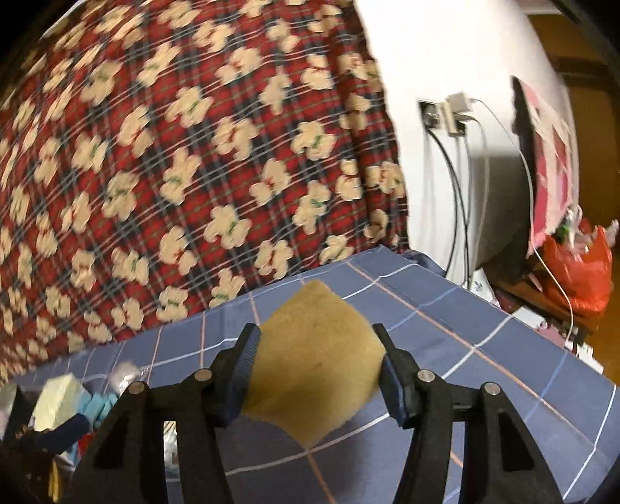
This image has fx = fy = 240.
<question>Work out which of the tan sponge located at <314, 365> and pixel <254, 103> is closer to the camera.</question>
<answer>The tan sponge located at <314, 365></answer>
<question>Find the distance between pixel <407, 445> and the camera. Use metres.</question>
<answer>0.133 m</answer>
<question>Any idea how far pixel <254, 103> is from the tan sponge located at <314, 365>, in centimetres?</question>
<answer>36.4 cm</answer>
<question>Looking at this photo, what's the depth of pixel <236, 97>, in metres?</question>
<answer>0.284 m</answer>
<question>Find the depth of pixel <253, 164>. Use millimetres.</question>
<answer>333 mm</answer>
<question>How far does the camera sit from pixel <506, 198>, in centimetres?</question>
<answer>58.6 cm</answer>
